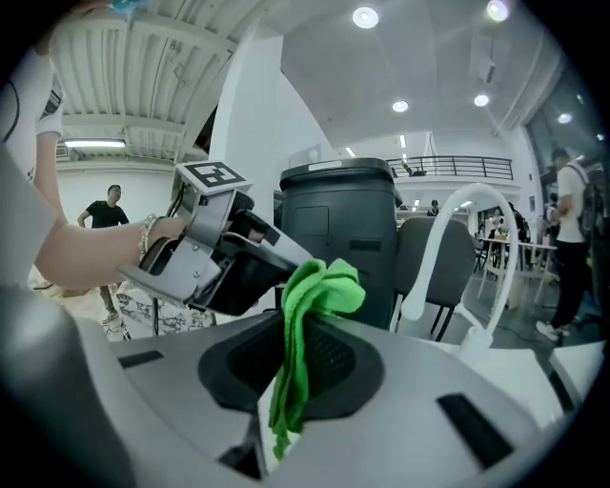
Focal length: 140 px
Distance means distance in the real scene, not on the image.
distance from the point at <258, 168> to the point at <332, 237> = 0.42 m
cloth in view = yep
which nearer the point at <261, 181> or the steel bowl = no steel bowl visible
